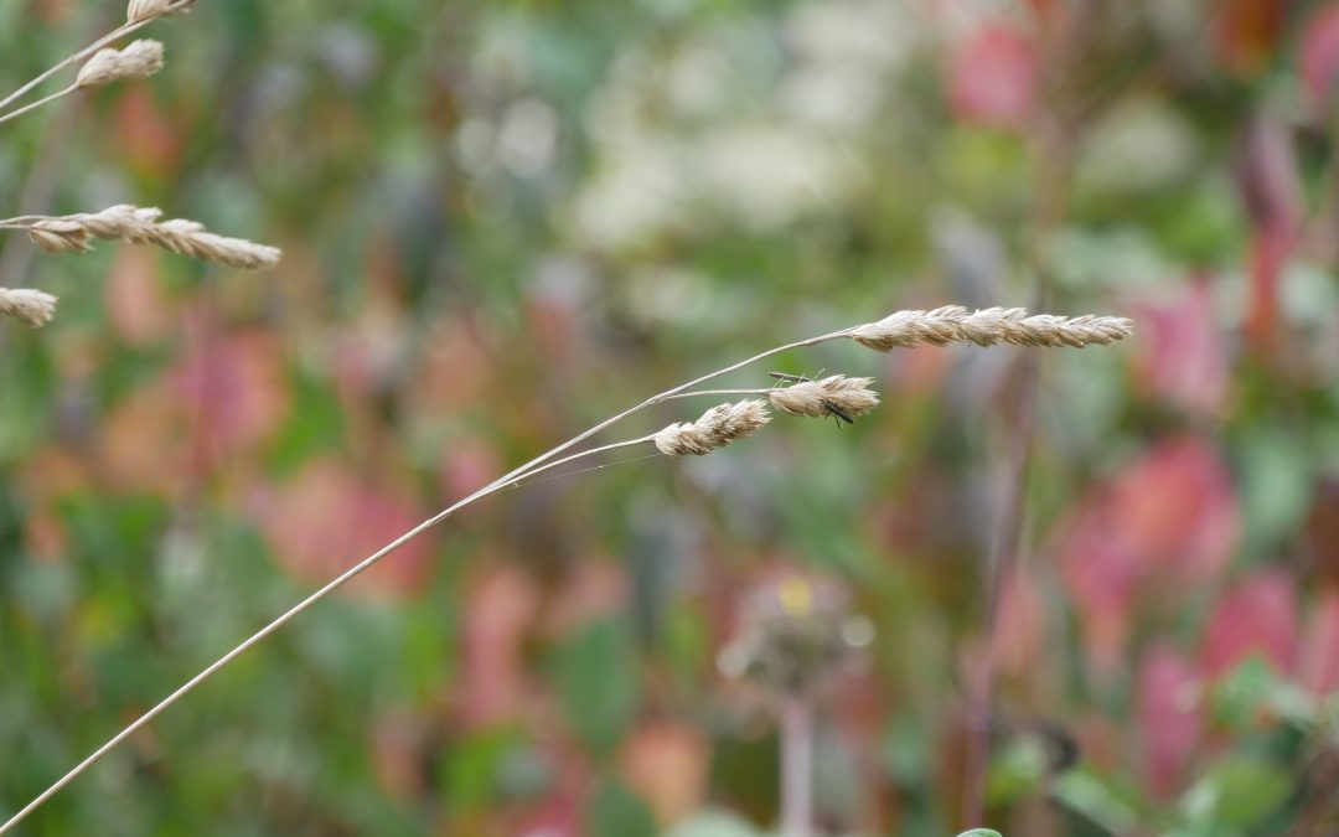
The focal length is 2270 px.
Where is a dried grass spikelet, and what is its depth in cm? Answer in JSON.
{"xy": [989, 327], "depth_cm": 31.5}
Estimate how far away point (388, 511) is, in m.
0.612
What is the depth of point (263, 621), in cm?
58.4
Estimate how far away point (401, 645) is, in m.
0.566
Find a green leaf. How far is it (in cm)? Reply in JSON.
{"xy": [599, 682], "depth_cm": 53.9}
